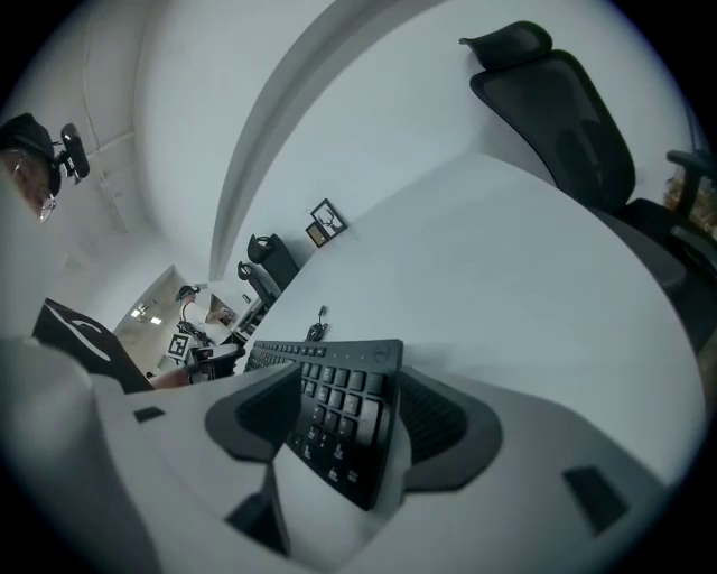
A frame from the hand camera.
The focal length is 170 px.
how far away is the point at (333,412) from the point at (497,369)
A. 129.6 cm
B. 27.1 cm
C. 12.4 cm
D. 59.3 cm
C.
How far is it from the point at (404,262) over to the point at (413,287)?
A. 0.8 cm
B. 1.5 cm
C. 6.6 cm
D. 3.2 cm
C.
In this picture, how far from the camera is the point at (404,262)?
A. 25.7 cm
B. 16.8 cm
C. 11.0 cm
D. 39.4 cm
A.
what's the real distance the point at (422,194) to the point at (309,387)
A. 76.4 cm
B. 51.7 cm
B.
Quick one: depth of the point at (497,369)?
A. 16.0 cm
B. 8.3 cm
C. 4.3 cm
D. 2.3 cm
B.
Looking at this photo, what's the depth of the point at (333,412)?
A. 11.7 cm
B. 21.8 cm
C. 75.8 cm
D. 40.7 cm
A.
